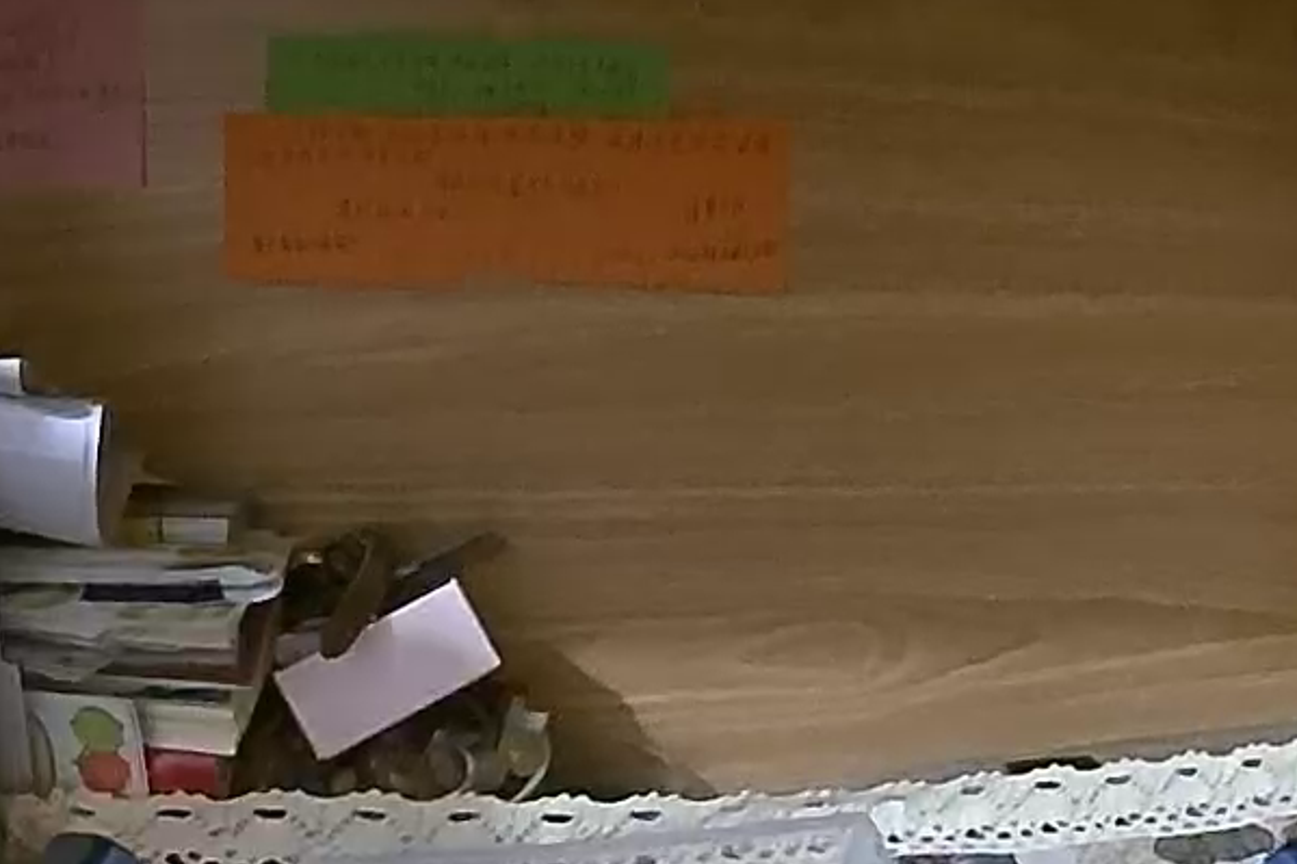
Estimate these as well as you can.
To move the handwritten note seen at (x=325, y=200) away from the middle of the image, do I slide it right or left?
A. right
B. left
B
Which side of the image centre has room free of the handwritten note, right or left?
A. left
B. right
B
